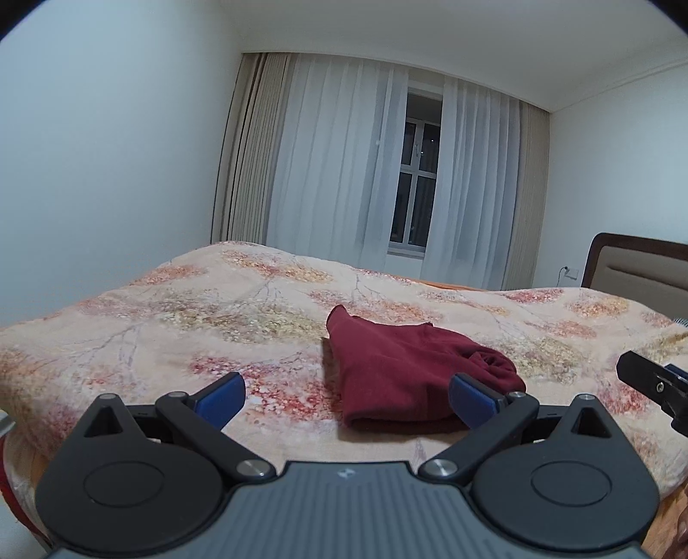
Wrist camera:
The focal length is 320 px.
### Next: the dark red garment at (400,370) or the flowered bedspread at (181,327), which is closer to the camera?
The dark red garment

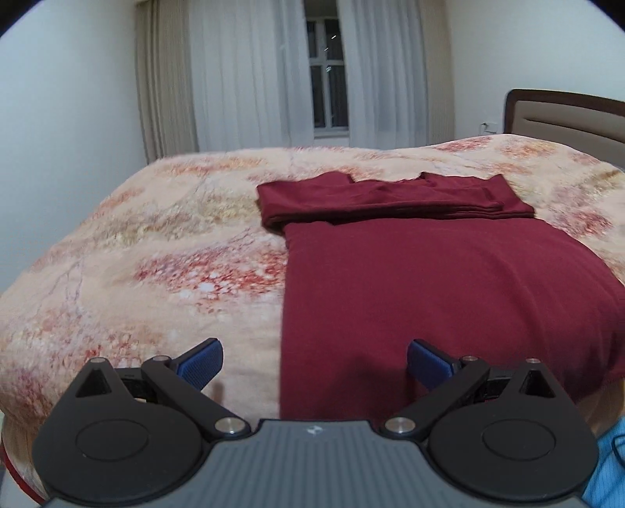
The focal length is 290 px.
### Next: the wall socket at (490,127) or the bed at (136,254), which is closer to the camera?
The bed

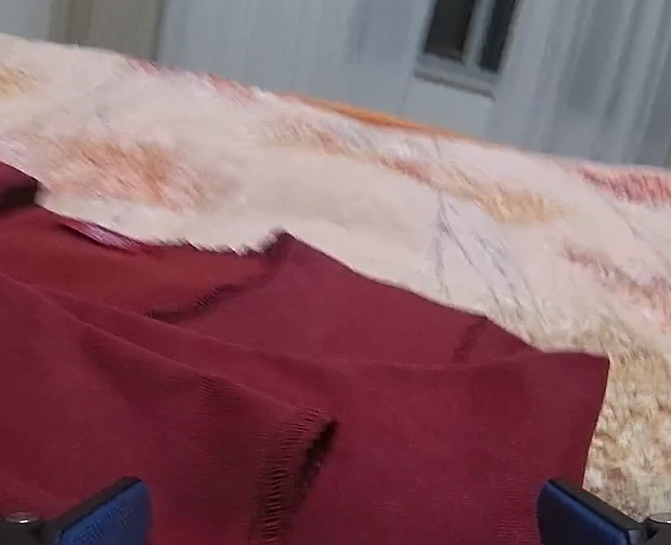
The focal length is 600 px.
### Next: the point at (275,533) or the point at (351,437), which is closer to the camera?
The point at (275,533)

